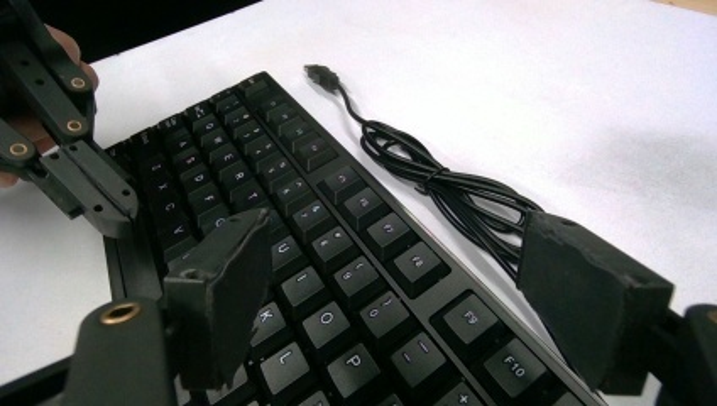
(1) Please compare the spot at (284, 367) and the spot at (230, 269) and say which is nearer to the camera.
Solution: The spot at (230, 269)
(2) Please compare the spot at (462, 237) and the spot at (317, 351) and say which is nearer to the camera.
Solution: The spot at (317, 351)
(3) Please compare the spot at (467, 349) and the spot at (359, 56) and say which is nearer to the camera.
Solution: The spot at (467, 349)
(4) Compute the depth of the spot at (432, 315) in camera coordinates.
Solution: 12.8 cm
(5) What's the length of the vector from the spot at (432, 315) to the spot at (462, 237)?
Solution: 5.1 cm
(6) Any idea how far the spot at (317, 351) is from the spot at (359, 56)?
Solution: 23.2 cm
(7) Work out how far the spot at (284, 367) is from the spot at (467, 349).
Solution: 6.0 cm
